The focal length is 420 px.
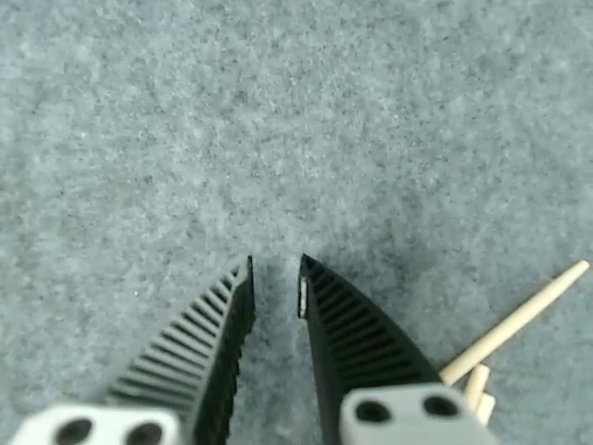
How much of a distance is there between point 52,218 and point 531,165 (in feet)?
0.516

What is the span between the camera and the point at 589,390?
147mm

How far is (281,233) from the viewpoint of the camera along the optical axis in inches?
5.27

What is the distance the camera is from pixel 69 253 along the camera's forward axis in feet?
0.408

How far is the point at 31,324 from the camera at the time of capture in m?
0.123

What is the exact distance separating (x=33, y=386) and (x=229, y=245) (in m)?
0.069

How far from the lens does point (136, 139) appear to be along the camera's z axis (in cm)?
12.7

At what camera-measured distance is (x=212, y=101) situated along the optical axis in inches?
5.14

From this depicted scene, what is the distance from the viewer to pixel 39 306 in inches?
4.85

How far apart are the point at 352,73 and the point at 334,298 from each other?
0.075m

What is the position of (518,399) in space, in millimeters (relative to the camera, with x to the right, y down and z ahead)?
(78, 62, 144)

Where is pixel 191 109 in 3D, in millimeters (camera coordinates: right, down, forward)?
(-30, -33, 130)

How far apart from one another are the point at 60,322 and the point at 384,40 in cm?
13.4

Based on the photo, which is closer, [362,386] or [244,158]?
[362,386]

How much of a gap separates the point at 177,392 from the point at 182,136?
0.077 meters

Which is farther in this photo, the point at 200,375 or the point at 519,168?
the point at 519,168

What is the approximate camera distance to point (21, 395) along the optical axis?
0.399 feet

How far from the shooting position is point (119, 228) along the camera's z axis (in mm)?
126

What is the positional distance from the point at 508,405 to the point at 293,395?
0.074 meters

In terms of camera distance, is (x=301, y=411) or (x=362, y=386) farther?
(x=301, y=411)

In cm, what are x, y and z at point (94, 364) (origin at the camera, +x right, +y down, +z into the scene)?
(-5.7, 4.3, 12.5)
